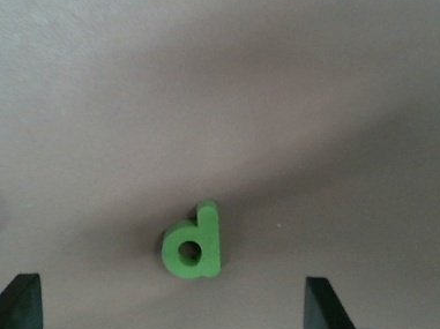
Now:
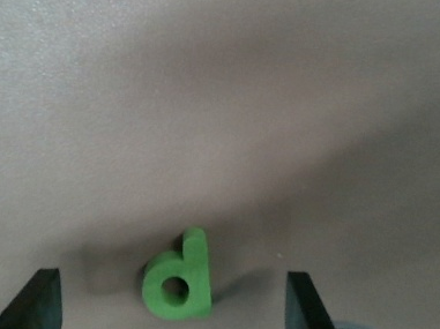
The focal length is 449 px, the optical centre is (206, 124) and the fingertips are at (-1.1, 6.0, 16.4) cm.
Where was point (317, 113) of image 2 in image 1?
[314, 105]
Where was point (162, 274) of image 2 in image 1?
[179, 238]
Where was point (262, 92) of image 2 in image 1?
[268, 86]
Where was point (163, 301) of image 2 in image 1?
[179, 262]
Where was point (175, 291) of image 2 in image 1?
[190, 252]
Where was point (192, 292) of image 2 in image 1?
[204, 254]
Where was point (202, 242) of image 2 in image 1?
[214, 212]
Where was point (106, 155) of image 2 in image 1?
[134, 137]
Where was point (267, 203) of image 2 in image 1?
[270, 180]
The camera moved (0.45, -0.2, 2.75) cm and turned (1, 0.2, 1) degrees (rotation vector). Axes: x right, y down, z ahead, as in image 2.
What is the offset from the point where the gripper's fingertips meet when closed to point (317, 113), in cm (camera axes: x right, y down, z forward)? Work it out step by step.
Match in image 1: (314, 105)
Lens distortion: small
Corrected for the turn = (314, 105) rotated by (-1, -0.2, -1) degrees = (312, 111)
Disparity in x = 312 − 317 = -5 px, too small to triangulate
Depth ≈ 15.1 cm
Right of the camera = (x − centre x) × depth / focal length = (317 − 206) × 15.1 / 449 = 3.7 cm
Down from the camera = (y − centre y) × depth / focal length = (113 − 124) × 15.1 / 449 = -0.4 cm
From the fingertips = (right, down, depth) − fingertips = (3.7, -0.4, 15.1) − (-1.1, 6.0, 16.4) = (4.8, -6.4, -1.3) cm
Is that point where the fingertips would close? no
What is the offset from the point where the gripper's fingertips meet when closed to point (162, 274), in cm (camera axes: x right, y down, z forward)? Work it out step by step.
Match in image 1: (179, 238)
Lens distortion: small
Corrected for the turn = (179, 238) rotated by (-1, -0.2, -1) degrees = (179, 247)
Disparity in y = 247 − 274 = -27 px
Pixels from centre = 247 − 124 = 123 px
Depth = (focal length × move down − pixels from centre × move ahead) / disparity = (449 × (-0.2) − 123 × 2.75) / (-27) = (-89.8 − 338.25) / (-27) = -428.05 / (-27) = 15.9 cm
Right of the camera = (x − centre x) × depth / focal length = (162 − 206) × 15.9 / 449 = -1.6 cm
Down from the camera = (y − centre y) × depth / focal length = (274 − 124) × 15.9 / 449 = 5.3 cm
From the fingertips = (right, down, depth) − fingertips = (-1.6, 5.3, 15.9) − (-1.1, 6.0, 16.4) = (-0.5, -0.7, -0.5) cm
Is that point where the fingertips would close? yes
